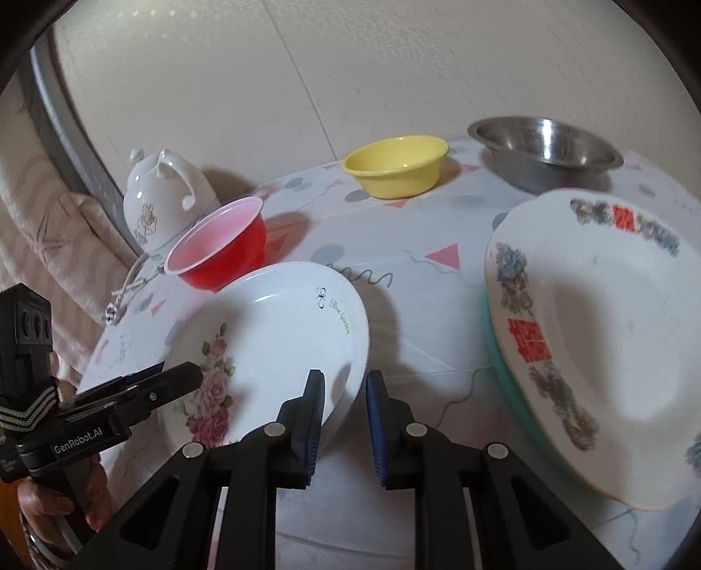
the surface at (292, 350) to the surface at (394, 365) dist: 6.5 centimetres
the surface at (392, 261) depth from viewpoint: 19.3 centimetres
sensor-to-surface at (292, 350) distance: 16.5 centimetres
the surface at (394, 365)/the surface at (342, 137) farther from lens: The surface at (342, 137)
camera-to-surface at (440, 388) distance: 12.3 centimetres
